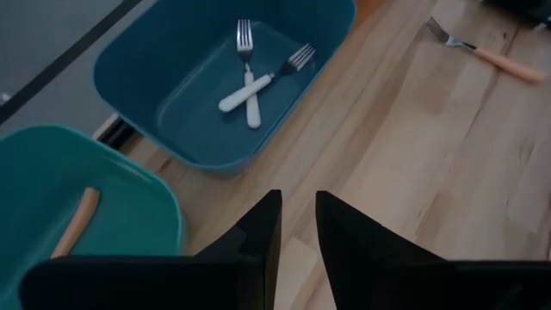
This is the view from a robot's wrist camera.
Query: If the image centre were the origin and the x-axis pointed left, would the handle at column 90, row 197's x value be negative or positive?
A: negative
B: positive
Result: B
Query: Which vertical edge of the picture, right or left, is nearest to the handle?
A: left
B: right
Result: A
